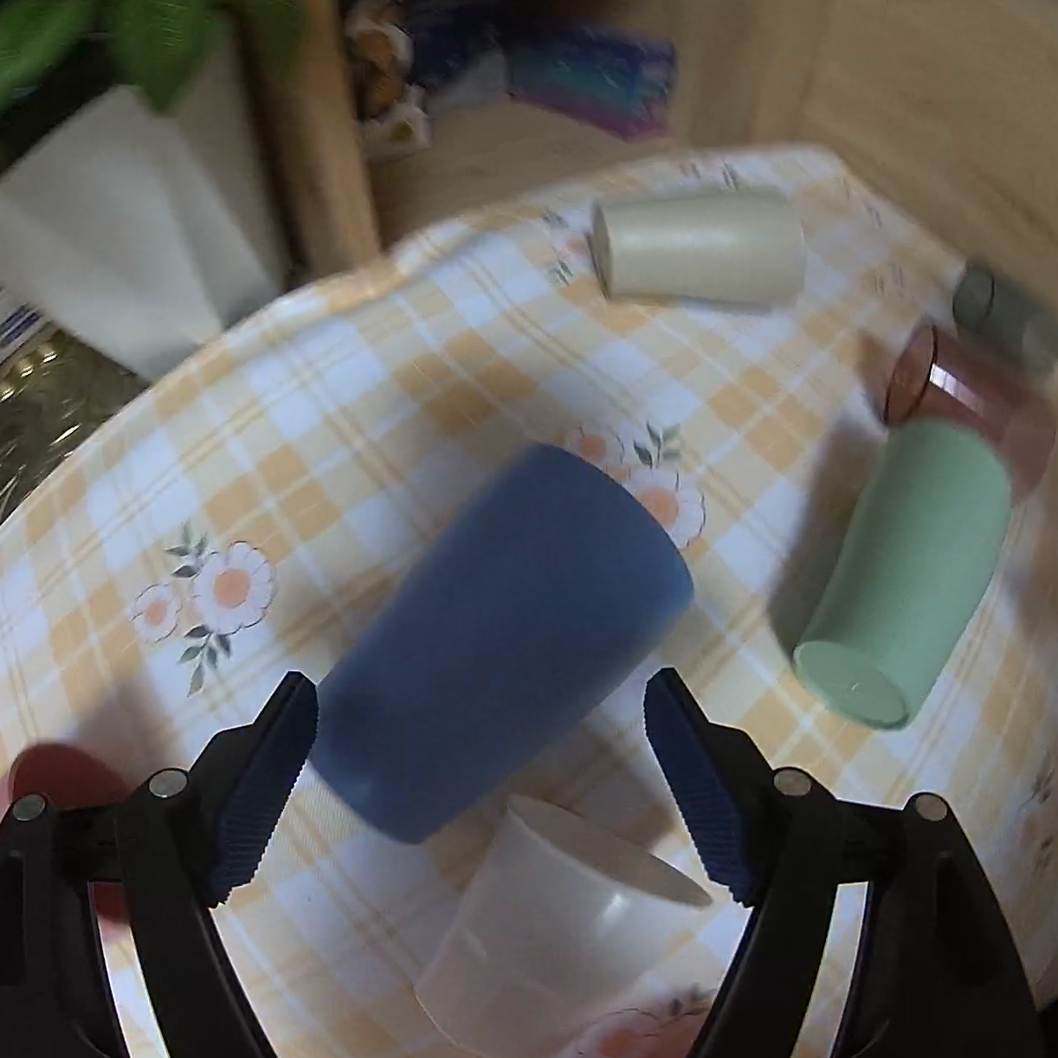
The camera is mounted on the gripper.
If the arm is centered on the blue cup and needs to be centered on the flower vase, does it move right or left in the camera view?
left
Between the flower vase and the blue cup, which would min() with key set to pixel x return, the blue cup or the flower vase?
the flower vase
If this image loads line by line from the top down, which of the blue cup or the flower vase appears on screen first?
the flower vase
